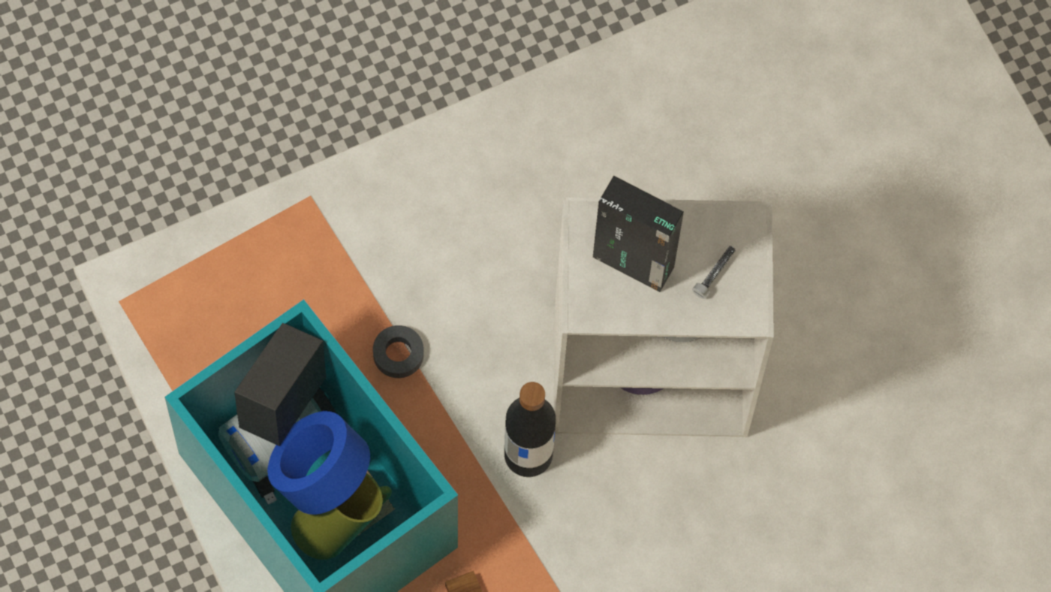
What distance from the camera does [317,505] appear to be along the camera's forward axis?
3923 millimetres

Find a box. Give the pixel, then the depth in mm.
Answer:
(636, 234), 3727 mm

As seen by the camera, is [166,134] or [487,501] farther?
[166,134]

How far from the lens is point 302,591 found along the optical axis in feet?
12.957

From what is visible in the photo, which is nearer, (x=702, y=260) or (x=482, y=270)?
(x=702, y=260)

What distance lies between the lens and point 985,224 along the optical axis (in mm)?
4282

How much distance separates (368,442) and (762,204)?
0.592 metres

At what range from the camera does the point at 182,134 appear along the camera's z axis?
16.311ft

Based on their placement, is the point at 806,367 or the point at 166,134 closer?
the point at 806,367

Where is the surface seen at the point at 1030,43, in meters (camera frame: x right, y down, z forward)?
(0.748, -0.373, 5.048)

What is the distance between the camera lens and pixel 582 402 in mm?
4184

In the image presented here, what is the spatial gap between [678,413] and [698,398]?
1.26 inches

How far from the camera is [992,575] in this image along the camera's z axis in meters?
4.125

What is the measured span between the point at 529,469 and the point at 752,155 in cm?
51.4

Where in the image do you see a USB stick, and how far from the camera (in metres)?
[266, 490], 4.128 metres

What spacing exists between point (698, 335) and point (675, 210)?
19.6 centimetres

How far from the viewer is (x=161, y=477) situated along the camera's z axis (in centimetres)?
479.1

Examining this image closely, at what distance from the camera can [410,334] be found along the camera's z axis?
4193 millimetres

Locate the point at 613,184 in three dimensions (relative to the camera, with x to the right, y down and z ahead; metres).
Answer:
(0.096, -0.121, 3.705)
